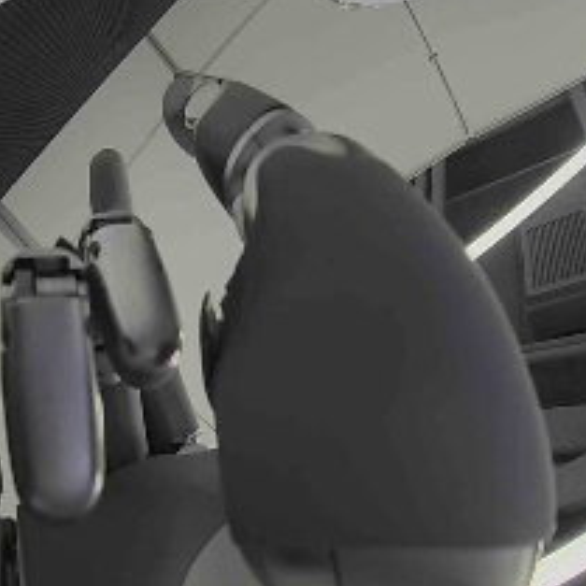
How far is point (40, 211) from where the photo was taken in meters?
1.099

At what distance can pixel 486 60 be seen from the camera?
1.202m

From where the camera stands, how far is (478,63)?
47.48 inches

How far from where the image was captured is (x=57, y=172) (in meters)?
1.062

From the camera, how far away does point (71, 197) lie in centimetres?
107.7

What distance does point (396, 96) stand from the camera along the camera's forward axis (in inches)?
49.08

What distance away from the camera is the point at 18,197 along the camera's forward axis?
1.057m

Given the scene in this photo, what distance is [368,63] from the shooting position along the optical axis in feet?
3.921

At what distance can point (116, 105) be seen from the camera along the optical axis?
1037 millimetres
